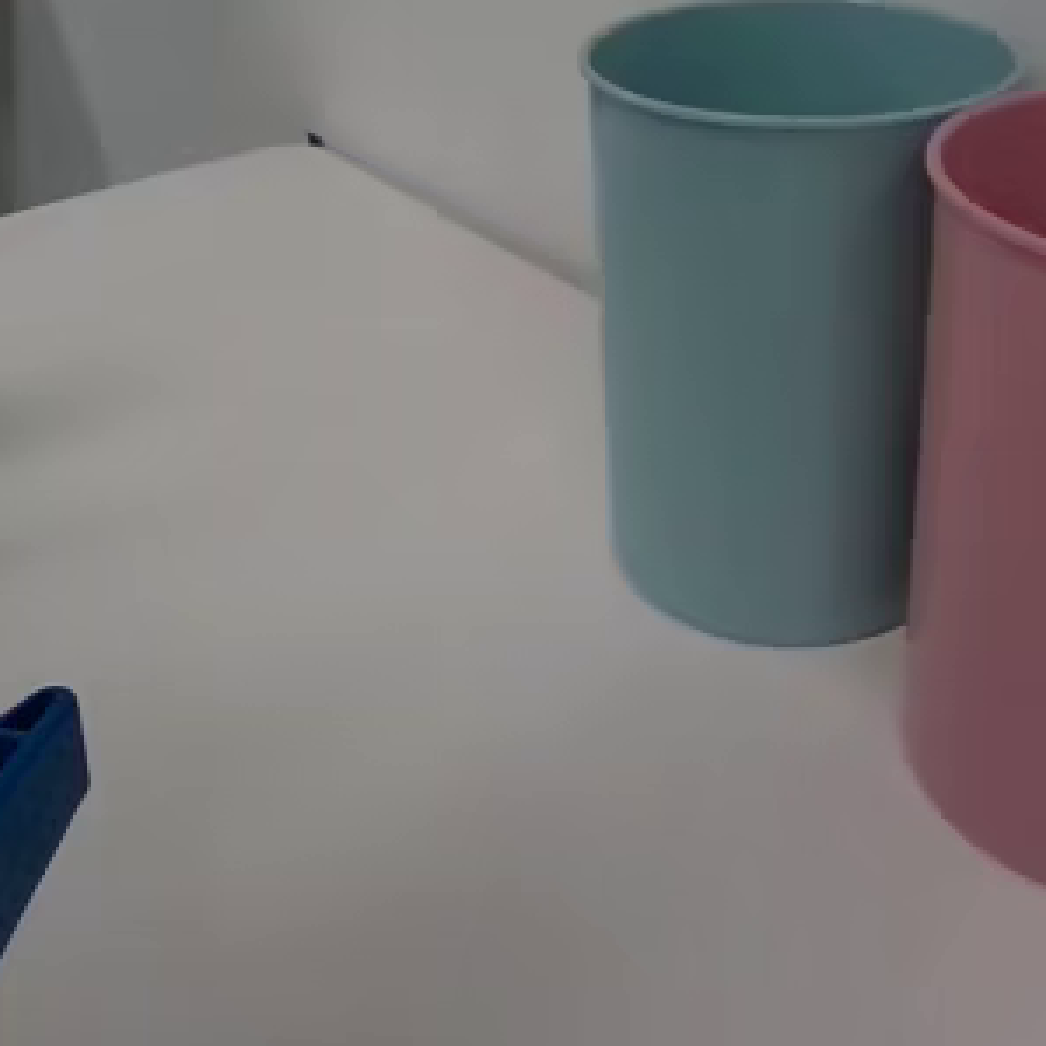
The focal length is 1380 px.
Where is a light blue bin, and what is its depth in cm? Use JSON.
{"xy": [764, 218], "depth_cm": 46.1}
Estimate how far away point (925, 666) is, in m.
0.47
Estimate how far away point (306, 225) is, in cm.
95.1
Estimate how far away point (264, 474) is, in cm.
67.5
